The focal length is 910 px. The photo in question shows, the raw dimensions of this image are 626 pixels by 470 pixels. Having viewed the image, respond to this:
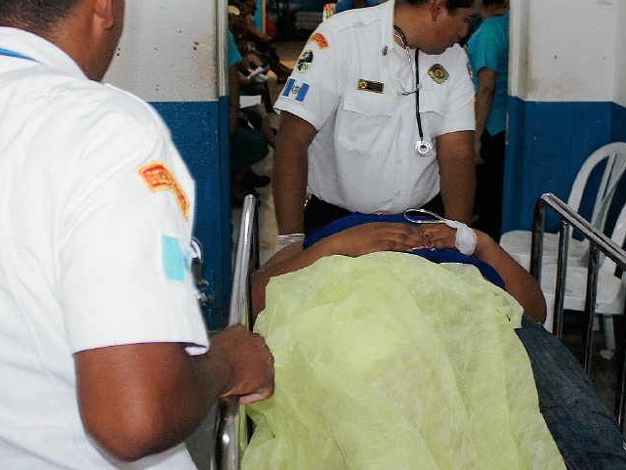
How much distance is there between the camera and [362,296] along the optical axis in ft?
5.74

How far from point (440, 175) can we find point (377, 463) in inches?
52.2

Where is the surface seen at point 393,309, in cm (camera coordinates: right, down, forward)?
(15, 14, 173)

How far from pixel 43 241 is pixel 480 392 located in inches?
39.3

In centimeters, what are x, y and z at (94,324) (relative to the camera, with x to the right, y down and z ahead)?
(-21, 8, 89)

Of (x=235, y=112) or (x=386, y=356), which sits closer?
(x=386, y=356)

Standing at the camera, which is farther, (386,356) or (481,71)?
(481,71)

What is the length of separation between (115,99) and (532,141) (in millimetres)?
3060

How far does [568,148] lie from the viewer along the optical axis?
3760 mm

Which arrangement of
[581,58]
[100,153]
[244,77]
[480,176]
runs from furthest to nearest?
1. [244,77]
2. [480,176]
3. [581,58]
4. [100,153]

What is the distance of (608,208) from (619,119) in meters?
0.38

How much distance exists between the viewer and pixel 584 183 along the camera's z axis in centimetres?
350

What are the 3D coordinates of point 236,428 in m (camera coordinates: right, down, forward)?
(-0.12, 0.30, 1.44)

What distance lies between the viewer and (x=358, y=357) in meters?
1.63

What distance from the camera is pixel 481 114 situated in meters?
4.18

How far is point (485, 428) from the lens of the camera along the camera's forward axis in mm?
1614

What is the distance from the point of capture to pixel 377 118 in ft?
8.53

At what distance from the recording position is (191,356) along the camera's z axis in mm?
1031

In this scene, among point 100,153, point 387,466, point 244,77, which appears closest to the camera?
point 100,153

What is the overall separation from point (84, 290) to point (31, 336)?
0.10 m

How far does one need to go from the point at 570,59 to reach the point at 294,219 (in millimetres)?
1777

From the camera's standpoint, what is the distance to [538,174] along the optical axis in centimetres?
382

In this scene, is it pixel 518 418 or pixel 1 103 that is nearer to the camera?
pixel 1 103
